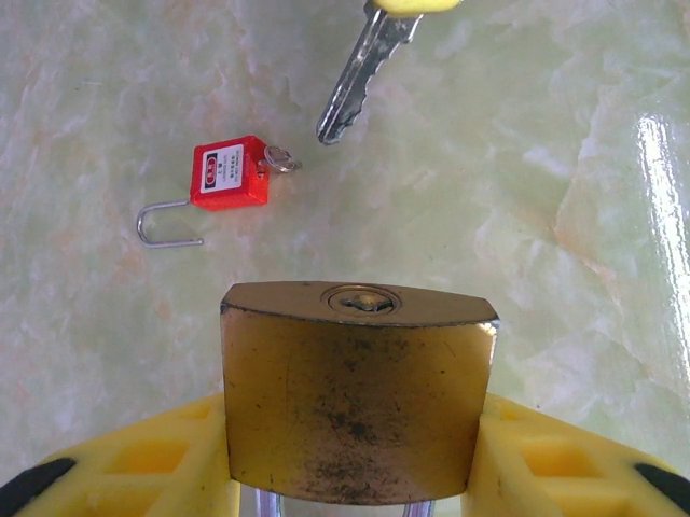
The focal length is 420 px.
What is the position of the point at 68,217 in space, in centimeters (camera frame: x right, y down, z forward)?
(-21.7, -3.2, 33.0)

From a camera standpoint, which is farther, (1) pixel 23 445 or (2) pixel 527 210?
(1) pixel 23 445

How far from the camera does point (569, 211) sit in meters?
0.202

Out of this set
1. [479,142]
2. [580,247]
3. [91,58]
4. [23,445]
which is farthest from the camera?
[91,58]

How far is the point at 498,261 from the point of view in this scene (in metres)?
0.210

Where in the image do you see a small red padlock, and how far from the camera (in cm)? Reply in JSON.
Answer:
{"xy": [229, 172], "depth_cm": 25.4}

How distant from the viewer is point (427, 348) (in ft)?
0.222

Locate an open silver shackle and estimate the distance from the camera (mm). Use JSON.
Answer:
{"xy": [167, 226], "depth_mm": 291}

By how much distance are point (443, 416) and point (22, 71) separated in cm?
49.1

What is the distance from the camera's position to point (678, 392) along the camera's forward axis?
0.175m

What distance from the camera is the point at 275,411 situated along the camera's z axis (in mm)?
72

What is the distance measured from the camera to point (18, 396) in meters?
0.313

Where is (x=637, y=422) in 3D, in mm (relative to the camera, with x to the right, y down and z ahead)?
(124, 70, 178)

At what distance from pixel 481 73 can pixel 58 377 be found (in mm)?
345

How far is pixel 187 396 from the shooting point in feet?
0.855

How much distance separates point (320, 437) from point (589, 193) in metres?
0.188

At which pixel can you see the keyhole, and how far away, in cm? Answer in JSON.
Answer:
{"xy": [361, 299], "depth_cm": 8.0}

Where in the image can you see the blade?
(361, 75)

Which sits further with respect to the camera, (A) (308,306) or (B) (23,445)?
(B) (23,445)

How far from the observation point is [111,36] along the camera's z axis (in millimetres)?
352

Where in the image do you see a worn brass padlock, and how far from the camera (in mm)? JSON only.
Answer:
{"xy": [358, 393], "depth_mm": 69}

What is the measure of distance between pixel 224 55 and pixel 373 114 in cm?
13.0
